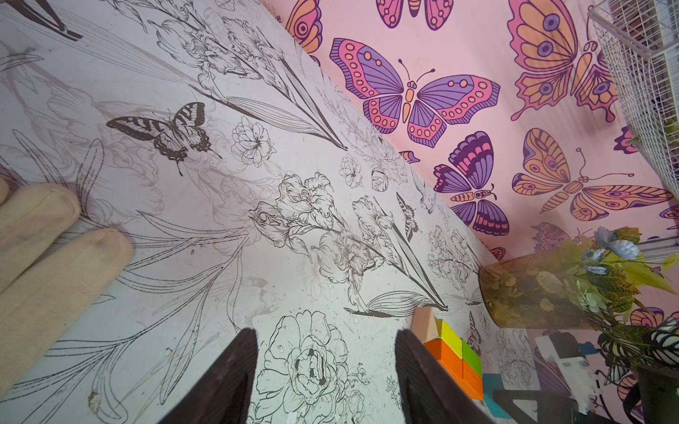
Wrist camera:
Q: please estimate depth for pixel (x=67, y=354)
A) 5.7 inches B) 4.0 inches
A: A)
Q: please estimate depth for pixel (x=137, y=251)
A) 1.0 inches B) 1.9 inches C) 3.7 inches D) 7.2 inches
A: D)
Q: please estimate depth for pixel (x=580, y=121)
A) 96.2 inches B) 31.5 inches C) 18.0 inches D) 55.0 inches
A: C)
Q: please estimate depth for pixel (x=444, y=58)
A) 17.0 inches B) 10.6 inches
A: A)
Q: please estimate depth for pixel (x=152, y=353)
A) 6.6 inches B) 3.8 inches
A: A)
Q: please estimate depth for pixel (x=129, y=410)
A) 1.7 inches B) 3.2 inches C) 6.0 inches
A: C)
